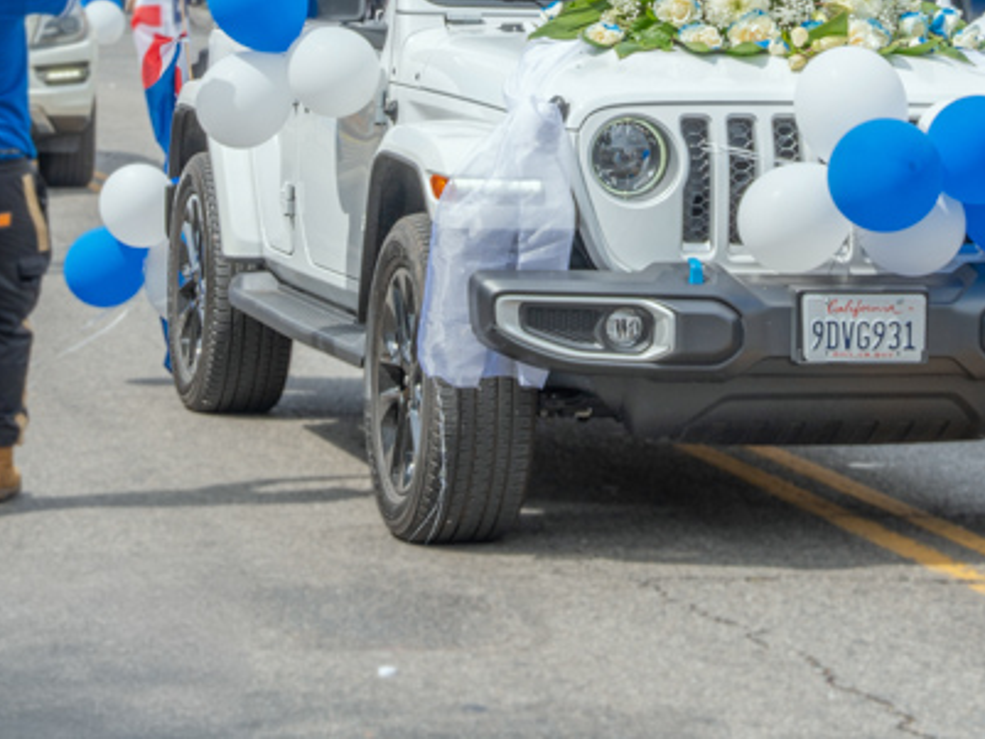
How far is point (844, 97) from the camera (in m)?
12.380
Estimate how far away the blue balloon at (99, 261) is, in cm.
1698.0
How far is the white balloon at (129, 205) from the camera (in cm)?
1690.2
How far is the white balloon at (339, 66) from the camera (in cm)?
1466.4
